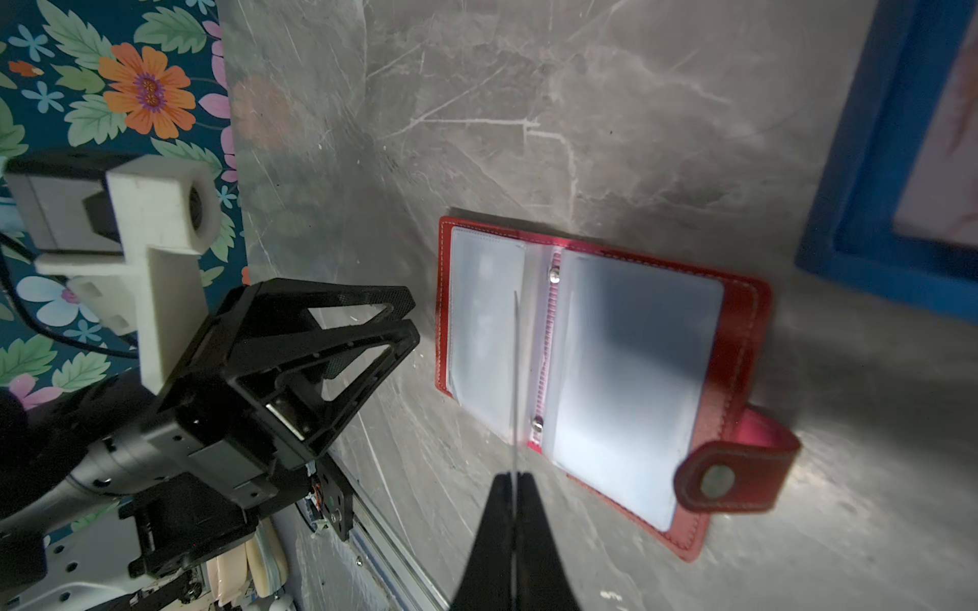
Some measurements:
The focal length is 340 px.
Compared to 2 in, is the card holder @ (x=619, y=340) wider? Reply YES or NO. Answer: YES
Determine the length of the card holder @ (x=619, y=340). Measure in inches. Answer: I'd put the card holder @ (x=619, y=340) at 6.8 in.
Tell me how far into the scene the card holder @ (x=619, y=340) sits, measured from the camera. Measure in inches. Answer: Around 5.4 in.
